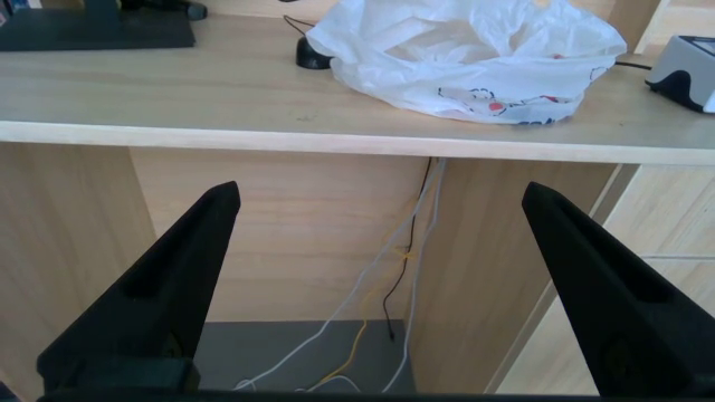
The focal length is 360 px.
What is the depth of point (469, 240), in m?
0.717
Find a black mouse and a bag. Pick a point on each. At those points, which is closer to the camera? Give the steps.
Black mouse: pixel (311, 60), depth ≈ 46.0 cm
Bag: pixel (448, 82), depth ≈ 35.2 cm
Depths: 35.2 < 46.0
Answer: bag
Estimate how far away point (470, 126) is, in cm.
38.5
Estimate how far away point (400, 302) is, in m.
1.183
